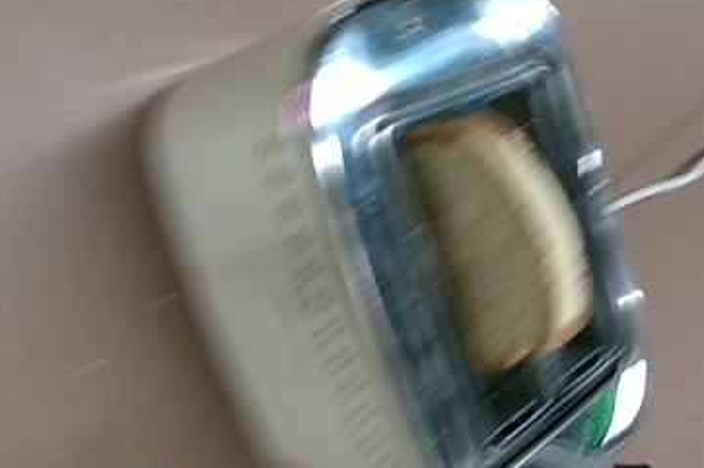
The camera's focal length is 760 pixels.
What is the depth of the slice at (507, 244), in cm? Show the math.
True size ≈ 10.2 cm
Edges: (463, 116), (545, 355)
Size in pixels = √((545 − 463)² + (355 − 116)²) = 253 px
Depth = focal length × true size / size in pixels = 760 × 10.2 / 253 = 30.6 cm
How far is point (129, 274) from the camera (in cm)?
39.7
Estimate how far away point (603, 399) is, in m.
0.37
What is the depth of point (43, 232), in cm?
37.2
